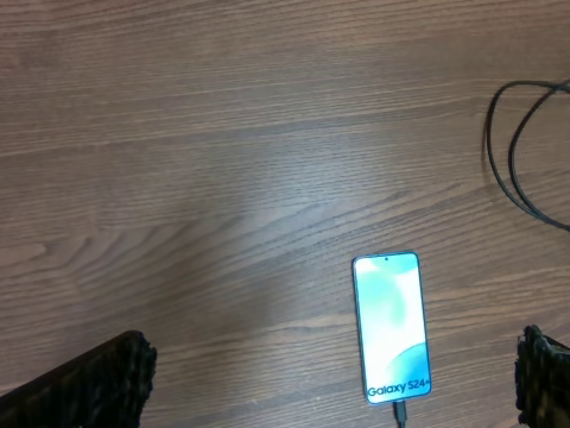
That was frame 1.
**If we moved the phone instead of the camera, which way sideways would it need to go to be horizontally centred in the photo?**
Left.

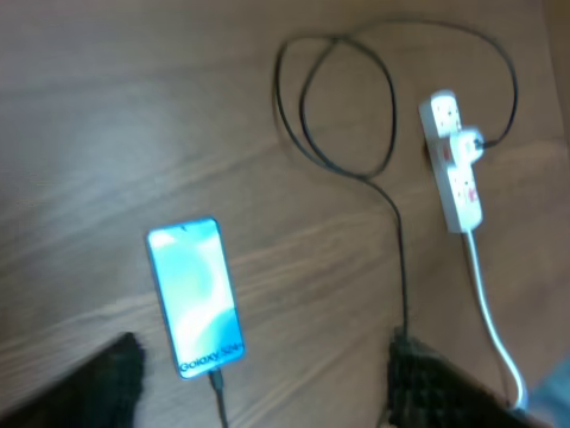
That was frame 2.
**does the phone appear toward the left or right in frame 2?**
Left.

